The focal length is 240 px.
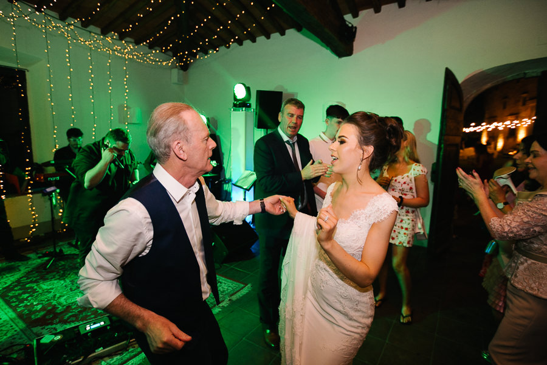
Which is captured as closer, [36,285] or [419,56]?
[36,285]

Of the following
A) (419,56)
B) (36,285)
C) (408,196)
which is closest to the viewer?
(408,196)

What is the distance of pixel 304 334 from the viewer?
1571 mm

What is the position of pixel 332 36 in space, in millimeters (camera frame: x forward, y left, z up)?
(4168, -1009, 2490)

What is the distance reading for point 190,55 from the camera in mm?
7398

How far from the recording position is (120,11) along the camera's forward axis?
5.32m

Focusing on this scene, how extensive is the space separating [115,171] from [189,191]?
7.69ft

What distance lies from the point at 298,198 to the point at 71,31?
6.62m

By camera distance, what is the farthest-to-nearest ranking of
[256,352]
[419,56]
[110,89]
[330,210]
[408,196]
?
[110,89] > [419,56] > [408,196] > [256,352] > [330,210]

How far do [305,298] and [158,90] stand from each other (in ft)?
25.2

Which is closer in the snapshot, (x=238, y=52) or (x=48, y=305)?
(x=48, y=305)

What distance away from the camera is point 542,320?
150cm

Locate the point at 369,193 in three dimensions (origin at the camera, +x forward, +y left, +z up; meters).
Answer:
(1.50, -0.59, -0.07)

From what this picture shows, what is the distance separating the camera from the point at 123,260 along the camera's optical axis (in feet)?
3.65

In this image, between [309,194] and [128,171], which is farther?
[128,171]

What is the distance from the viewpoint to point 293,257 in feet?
5.70

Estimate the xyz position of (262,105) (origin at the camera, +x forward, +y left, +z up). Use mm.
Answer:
(5453, 251, 1714)

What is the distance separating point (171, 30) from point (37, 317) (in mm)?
6539

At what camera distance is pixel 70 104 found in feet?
18.1

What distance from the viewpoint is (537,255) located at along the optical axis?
5.06ft

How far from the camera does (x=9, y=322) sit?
2.54 m

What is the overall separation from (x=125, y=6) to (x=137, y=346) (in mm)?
6296

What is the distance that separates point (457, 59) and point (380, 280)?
389 cm
